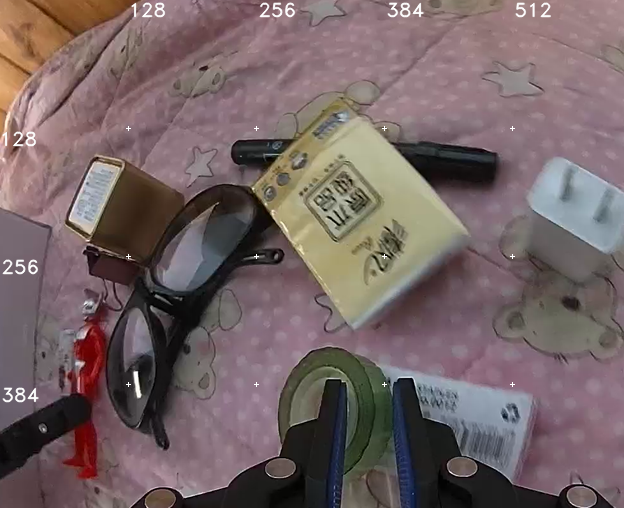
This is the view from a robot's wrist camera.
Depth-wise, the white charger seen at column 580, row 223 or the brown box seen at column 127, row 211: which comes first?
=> The white charger
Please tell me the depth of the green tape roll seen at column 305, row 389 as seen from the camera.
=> 0.133 meters
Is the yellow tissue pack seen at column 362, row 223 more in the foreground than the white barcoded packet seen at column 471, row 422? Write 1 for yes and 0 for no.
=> 0
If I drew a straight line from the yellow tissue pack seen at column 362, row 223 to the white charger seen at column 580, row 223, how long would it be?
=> 0.072 meters
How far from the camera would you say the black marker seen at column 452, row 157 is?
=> 0.147 meters
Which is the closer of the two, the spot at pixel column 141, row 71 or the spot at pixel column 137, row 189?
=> The spot at pixel column 137, row 189
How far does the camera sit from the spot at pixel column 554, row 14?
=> 0.149 meters
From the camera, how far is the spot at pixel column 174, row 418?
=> 0.183 meters
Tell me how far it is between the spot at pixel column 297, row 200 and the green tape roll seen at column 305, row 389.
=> 0.069 meters
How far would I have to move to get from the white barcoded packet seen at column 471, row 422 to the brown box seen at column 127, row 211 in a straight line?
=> 0.189 meters
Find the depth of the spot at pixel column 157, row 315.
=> 0.187 meters
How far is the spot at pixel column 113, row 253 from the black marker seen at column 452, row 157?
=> 0.180 meters
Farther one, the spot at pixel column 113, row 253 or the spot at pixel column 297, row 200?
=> The spot at pixel column 113, row 253
